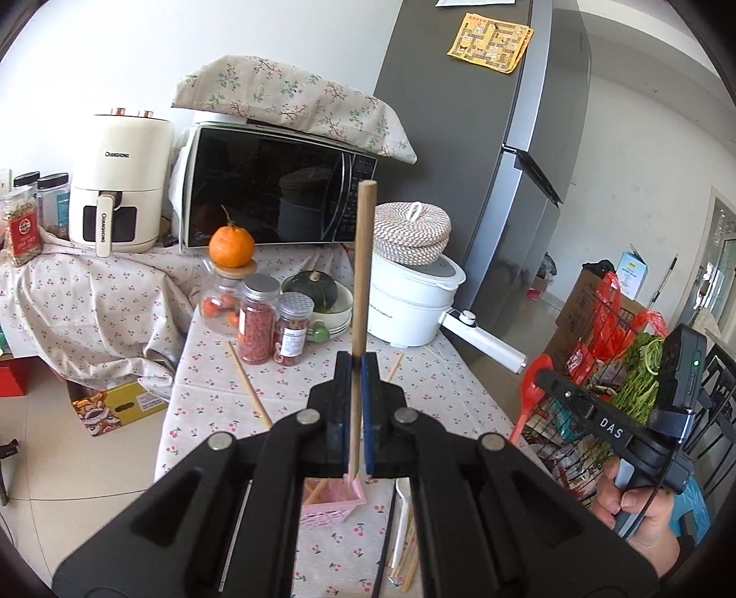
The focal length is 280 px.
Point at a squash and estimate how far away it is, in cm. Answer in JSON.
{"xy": [318, 285], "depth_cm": 53.9}
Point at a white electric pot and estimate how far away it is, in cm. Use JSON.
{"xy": [410, 301], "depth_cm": 54.0}
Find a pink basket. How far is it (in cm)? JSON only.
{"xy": [333, 495], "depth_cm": 24.3}
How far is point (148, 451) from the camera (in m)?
0.45
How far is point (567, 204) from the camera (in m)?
2.16
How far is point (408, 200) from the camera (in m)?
0.82
